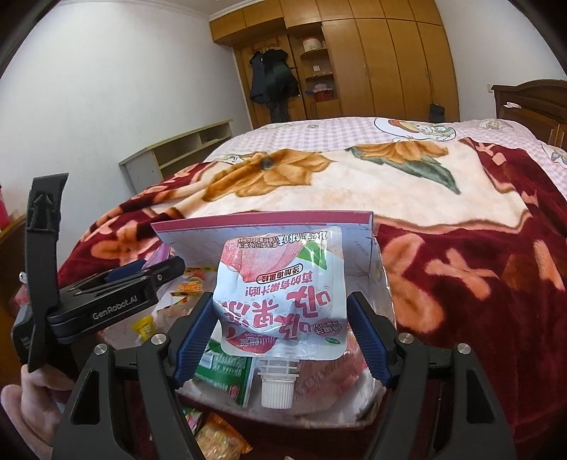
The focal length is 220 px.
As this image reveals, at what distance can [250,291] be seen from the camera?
0.108 m

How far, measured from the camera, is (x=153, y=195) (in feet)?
1.520

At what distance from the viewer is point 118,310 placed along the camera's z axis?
0.102m

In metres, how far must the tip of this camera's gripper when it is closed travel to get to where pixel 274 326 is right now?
0.032

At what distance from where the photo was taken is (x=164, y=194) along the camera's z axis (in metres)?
0.471

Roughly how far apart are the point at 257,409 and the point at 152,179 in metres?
1.517

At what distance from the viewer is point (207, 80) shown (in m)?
2.036

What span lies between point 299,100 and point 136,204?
3071mm

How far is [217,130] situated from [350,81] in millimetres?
1655

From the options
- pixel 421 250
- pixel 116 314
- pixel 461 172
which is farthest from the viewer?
pixel 461 172

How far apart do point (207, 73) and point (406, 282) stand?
9.790 feet

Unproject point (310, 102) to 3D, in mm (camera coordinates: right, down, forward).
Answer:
(381, -1958, 2689)

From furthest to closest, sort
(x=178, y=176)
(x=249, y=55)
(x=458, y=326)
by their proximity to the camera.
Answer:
(x=249, y=55) → (x=178, y=176) → (x=458, y=326)

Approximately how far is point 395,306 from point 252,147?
0.843 meters

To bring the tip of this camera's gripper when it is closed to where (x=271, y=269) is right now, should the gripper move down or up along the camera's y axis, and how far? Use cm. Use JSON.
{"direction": "up", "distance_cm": 2.0}

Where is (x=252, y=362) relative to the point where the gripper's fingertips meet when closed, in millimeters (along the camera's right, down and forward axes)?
(-26, 62, 23)

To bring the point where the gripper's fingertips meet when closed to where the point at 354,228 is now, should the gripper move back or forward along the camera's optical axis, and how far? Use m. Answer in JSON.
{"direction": "forward", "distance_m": 0.059}

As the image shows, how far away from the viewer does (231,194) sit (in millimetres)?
516

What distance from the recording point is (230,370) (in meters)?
0.145

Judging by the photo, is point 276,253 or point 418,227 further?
point 418,227

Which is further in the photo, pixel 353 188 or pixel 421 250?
pixel 353 188

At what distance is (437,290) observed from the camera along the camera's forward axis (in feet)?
0.546

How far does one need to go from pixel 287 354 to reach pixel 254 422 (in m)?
0.097

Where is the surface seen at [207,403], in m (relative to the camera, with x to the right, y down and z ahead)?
(-0.067, 0.145, 0.141)

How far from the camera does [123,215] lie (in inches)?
16.23

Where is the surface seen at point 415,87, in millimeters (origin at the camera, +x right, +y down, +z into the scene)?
(1585, -1804, 1790)

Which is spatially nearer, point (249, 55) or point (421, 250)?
point (421, 250)
